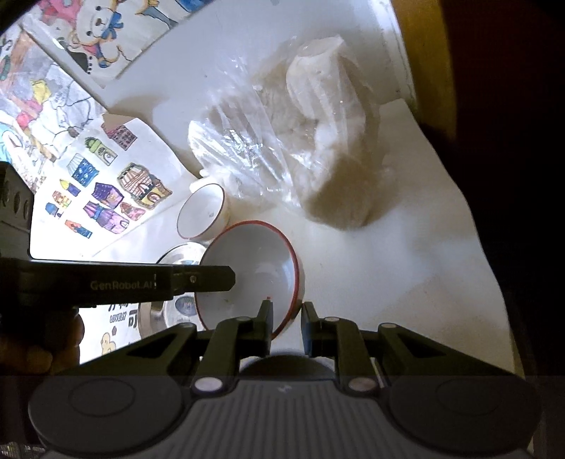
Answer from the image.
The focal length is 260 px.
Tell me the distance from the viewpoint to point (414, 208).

Roughly 24.3 centimeters from the viewpoint.

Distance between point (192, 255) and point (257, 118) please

My estimate is 19.9 centimeters.

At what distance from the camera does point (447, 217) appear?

Maybe 22.1 centimeters.

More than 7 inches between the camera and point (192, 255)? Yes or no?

yes

